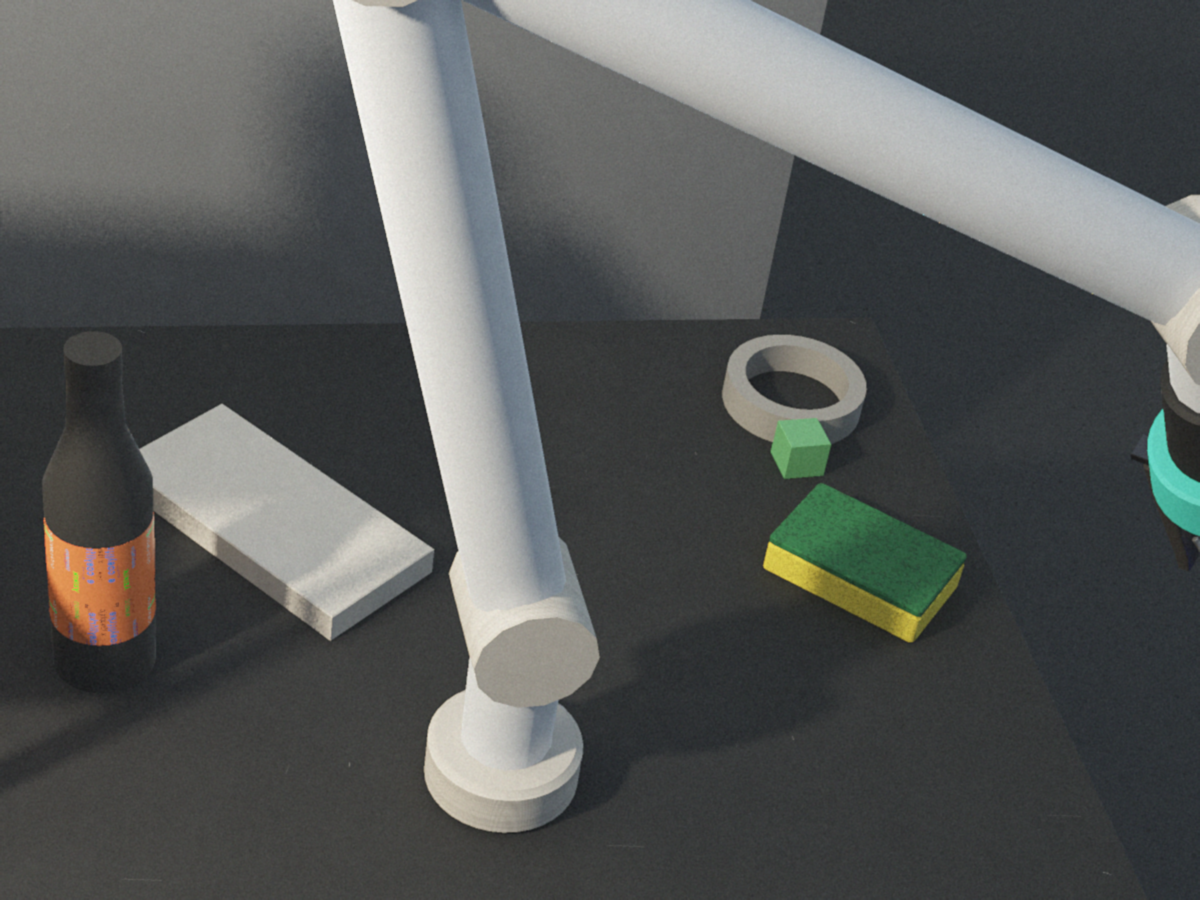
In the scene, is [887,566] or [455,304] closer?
[455,304]

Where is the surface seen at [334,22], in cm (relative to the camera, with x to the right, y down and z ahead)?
(-21.2, -34.1, 166.2)

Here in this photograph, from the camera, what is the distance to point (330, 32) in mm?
1667

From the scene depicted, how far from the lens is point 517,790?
1156 mm

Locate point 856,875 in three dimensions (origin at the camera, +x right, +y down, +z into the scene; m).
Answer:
(0.146, 0.242, 1.184)

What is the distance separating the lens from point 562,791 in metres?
1.173

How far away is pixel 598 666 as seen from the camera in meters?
1.287

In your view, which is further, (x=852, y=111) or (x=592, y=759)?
(x=592, y=759)

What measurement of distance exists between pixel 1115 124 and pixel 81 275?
1889 millimetres

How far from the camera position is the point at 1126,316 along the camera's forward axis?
2.763m

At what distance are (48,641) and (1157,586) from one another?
1460 millimetres

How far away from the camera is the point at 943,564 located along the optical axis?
53.42 inches

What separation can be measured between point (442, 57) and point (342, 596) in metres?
0.491

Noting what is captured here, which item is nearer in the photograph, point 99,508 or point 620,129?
point 99,508

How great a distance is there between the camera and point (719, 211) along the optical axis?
185.2cm

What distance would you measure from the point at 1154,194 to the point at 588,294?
141.5cm

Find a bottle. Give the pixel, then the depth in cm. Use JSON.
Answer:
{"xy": [99, 529], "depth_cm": 113.9}

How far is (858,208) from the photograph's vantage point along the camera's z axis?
9.477ft
